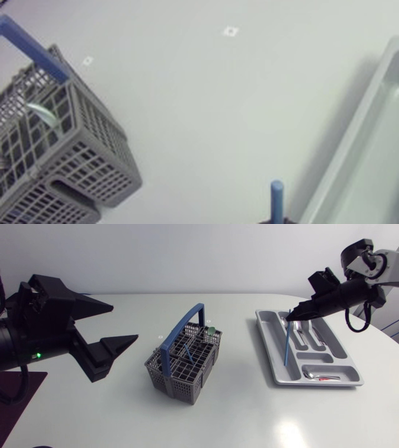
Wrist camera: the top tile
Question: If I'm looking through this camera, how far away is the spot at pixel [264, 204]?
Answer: 0.289 m

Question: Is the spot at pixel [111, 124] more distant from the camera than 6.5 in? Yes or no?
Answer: yes

